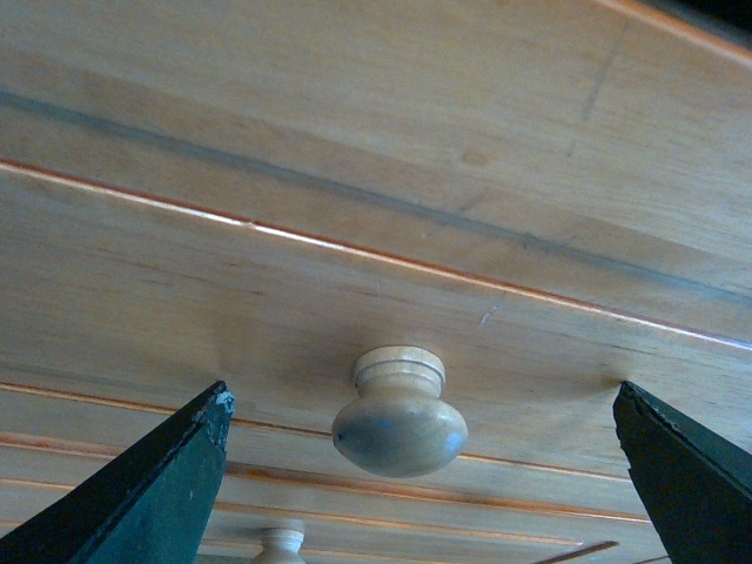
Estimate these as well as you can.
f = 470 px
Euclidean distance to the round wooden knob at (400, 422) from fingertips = 2.1 centimeters
